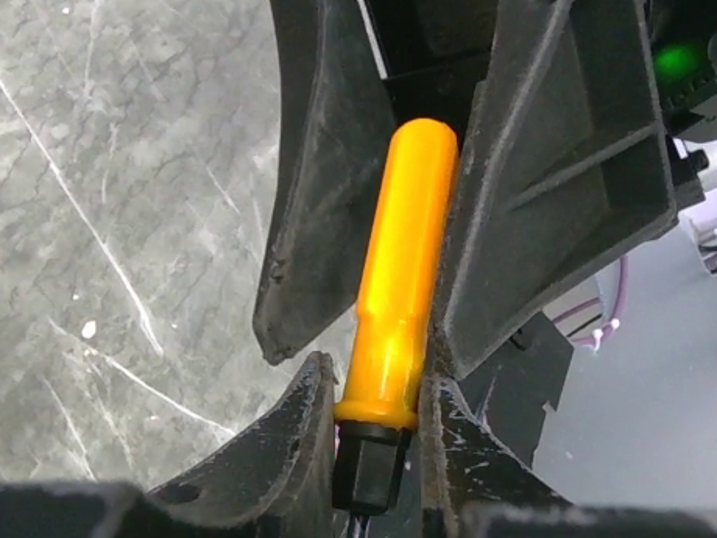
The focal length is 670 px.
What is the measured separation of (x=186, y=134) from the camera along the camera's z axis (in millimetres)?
372

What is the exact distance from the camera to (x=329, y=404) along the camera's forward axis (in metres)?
0.115

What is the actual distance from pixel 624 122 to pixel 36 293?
9.55 inches

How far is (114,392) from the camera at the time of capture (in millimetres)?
293

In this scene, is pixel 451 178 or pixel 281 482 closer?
pixel 281 482

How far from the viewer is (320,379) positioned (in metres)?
0.125

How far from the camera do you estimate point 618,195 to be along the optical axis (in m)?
0.163

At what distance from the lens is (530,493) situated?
0.076m

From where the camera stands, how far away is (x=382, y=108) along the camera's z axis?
0.189m

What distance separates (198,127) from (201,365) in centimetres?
13.6

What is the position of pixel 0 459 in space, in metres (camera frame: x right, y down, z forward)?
(-0.132, 0.071, 0.258)

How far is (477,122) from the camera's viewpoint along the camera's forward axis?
0.446ft

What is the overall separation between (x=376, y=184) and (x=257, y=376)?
0.178 m

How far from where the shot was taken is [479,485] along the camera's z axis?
7.9 centimetres

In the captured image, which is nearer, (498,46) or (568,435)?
(498,46)

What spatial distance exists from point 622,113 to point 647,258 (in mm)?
548

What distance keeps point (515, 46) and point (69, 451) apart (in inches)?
9.12

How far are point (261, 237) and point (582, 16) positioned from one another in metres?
0.249

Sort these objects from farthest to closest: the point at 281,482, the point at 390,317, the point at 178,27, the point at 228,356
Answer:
the point at 178,27, the point at 228,356, the point at 390,317, the point at 281,482

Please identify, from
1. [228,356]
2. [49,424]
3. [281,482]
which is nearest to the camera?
[281,482]

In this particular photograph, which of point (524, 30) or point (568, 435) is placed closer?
point (524, 30)

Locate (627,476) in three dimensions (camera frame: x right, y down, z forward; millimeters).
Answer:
(204, 157, 487)

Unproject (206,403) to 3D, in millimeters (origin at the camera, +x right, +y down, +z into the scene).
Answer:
(-69, 62, 315)
